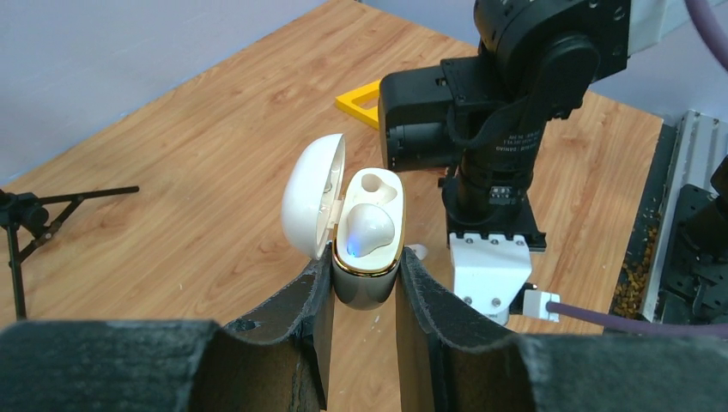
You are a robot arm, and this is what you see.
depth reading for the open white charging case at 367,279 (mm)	110
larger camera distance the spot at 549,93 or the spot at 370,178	spot at 549,93
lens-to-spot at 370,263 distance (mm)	111
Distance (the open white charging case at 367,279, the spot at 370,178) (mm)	45
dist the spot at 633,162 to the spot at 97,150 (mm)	797
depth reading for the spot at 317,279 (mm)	107
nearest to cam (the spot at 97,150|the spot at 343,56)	spot at 97,150
